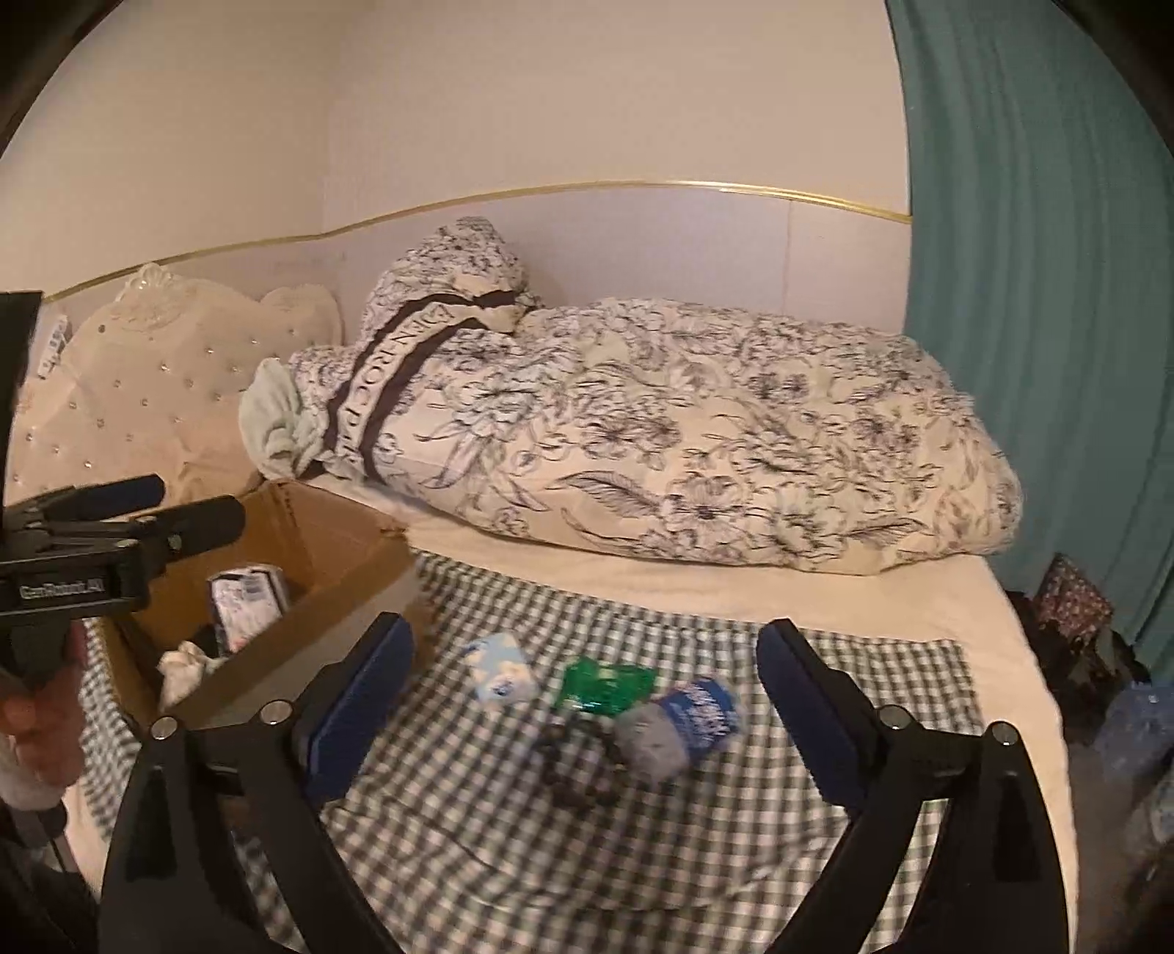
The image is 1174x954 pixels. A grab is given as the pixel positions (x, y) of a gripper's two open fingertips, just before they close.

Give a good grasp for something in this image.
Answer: [[462, 685], [537, 666]]

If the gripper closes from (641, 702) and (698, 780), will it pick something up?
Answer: Yes

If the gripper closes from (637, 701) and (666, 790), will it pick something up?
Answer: Yes

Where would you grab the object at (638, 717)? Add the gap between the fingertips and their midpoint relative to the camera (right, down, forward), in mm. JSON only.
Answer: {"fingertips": [[648, 697], [701, 780]], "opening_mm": 87, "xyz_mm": [66, 183, 302]}

